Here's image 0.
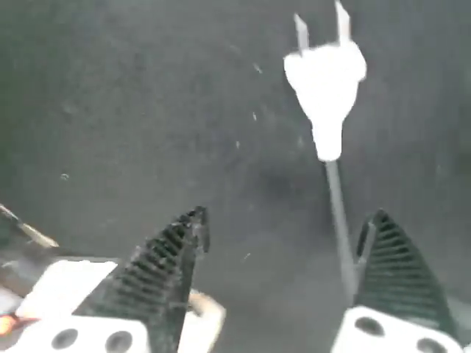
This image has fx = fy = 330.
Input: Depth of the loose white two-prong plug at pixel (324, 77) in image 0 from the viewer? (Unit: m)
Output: 0.126 meters or so.
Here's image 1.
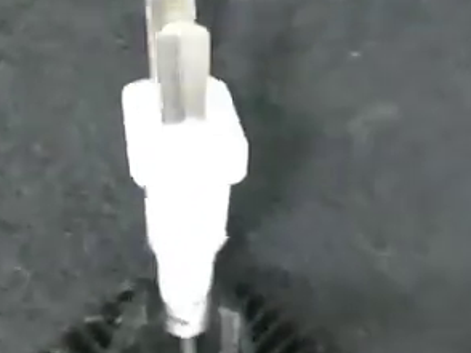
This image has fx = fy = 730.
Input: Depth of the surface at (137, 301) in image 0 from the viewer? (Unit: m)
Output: Around 0.084 meters.
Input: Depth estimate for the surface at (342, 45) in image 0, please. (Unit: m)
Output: Its depth is about 0.119 meters.
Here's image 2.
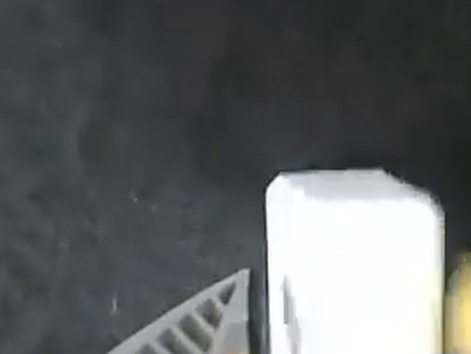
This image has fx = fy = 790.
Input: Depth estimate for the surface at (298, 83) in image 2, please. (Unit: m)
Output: 0.133 meters, roughly.
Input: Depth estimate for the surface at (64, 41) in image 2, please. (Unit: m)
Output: I'd estimate 0.139 meters.
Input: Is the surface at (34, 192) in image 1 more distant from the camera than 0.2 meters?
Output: no
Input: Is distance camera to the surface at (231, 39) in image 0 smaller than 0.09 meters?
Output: no
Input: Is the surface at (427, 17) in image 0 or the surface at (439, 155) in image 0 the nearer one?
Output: It's the surface at (427, 17) in image 0.
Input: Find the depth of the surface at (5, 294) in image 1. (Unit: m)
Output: 0.125 meters or so.
